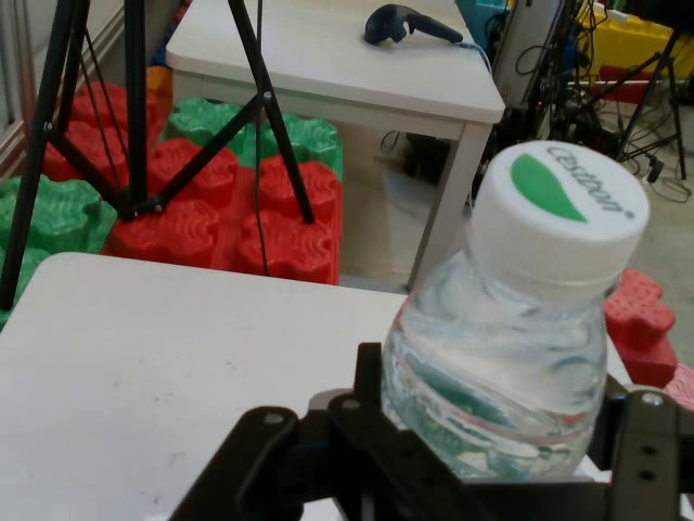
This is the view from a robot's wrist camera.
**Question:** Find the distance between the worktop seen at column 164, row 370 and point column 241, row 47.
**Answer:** 75.3 centimetres

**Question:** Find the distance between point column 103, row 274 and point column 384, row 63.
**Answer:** 75.2 centimetres

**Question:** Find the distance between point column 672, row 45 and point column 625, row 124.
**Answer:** 51.1 centimetres

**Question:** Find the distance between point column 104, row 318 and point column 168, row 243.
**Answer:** 20.6 centimetres

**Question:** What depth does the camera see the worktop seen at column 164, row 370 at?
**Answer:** 56.9 centimetres

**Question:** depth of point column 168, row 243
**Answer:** 79.6 centimetres

